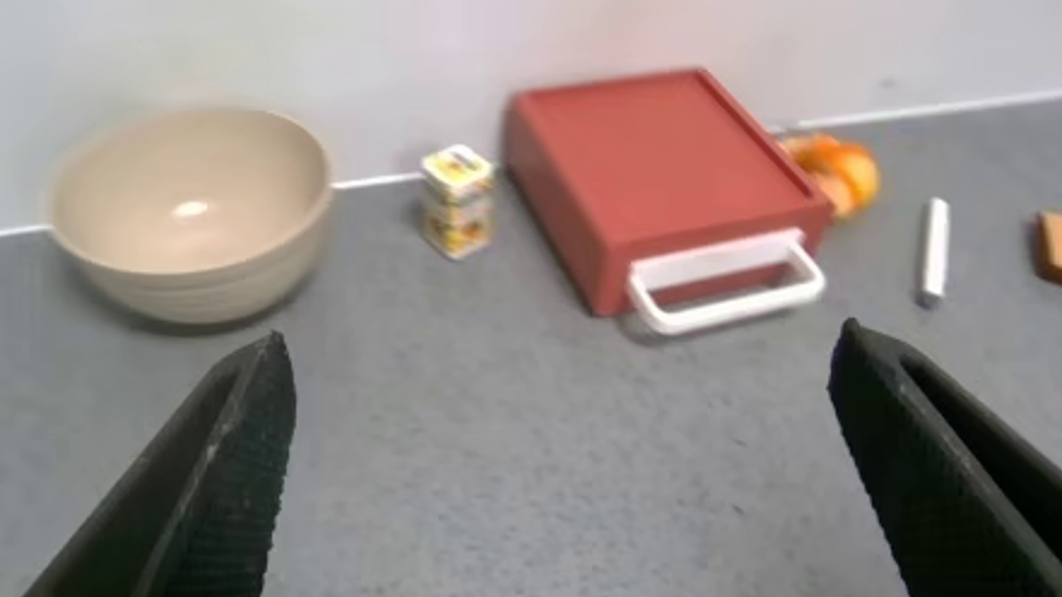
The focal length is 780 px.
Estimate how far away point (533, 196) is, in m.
0.679
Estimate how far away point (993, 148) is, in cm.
81.1
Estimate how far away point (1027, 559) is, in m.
0.077
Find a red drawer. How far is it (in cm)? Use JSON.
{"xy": [673, 179], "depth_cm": 62.0}
